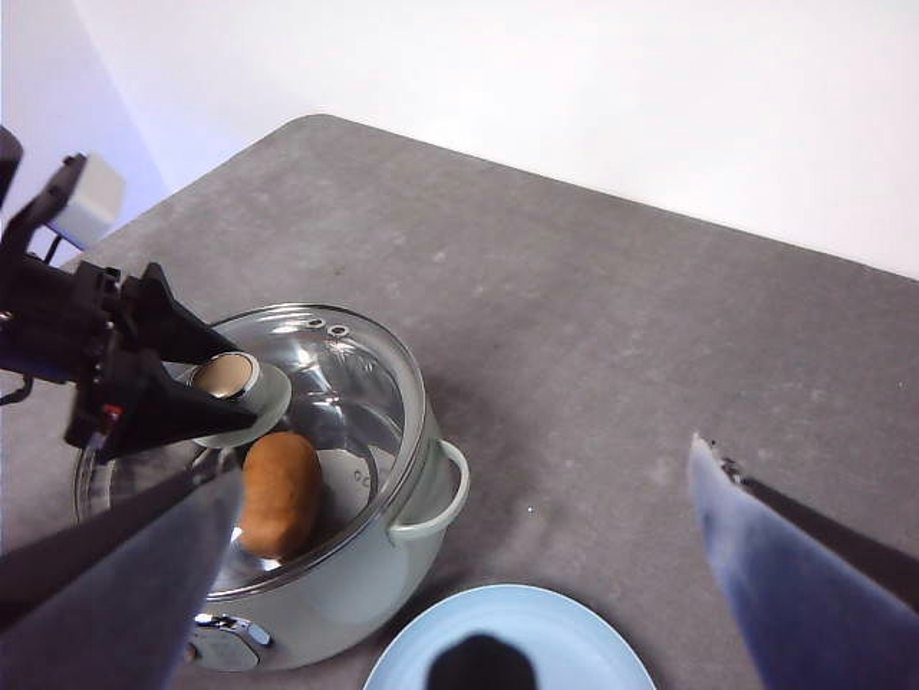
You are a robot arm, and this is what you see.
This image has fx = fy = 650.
**Question:** Trimming one side off the image so that the potato is cut out, which side goes, the left or right?
**Answer:** Left.

**Question:** Is the left half of the image free of the potato?
**Answer:** No.

**Question:** To grab the lid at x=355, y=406, should the operator jog the gripper to the right or left, as seen in the camera image?
**Answer:** Left.

